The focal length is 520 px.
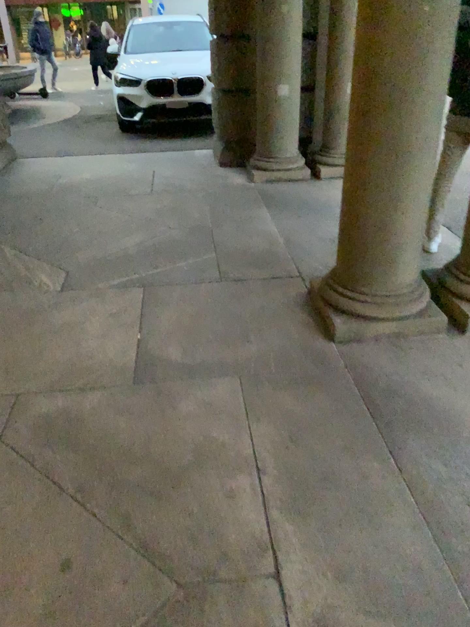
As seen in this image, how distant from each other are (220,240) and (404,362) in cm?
182

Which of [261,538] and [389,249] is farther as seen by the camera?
[389,249]

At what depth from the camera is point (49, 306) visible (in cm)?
300

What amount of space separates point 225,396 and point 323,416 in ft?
1.40

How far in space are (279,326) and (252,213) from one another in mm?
1806

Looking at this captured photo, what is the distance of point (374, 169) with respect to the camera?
236 cm

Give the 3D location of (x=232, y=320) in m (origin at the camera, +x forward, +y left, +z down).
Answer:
(2.83, 0.01, 0.08)

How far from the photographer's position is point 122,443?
2.02m

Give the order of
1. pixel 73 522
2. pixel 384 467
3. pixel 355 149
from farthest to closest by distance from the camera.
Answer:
pixel 355 149, pixel 384 467, pixel 73 522

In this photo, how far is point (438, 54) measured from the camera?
2096 mm

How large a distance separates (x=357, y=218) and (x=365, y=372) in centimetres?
74

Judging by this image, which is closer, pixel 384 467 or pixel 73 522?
pixel 73 522

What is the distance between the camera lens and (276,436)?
6.71ft

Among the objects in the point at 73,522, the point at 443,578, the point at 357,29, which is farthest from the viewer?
the point at 357,29

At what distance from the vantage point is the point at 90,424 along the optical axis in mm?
2125

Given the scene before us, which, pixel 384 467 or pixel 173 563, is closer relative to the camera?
pixel 173 563

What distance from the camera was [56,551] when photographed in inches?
63.6

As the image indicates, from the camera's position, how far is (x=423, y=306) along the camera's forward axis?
2727mm

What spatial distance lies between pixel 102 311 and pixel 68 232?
1383mm

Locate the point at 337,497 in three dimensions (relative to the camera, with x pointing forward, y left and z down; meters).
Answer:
(1.78, -0.35, 0.65)

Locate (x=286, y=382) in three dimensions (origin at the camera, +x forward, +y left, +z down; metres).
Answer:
(2.35, -0.24, 0.34)

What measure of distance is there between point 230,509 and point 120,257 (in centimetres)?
227

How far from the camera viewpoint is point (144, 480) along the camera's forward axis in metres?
1.86
